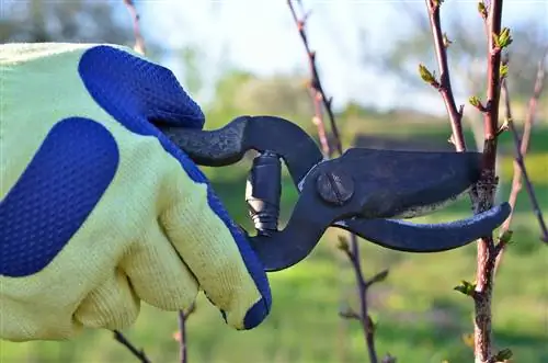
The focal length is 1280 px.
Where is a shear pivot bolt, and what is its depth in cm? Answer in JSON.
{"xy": [334, 188], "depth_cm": 53.8}
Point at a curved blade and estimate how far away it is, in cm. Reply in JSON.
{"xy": [426, 231], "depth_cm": 53.6}
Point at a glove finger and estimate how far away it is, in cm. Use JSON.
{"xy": [217, 253], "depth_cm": 49.0}
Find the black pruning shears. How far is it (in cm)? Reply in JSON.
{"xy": [342, 189], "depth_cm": 53.9}
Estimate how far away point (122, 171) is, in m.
0.47
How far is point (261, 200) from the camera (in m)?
0.53
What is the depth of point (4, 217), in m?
0.47
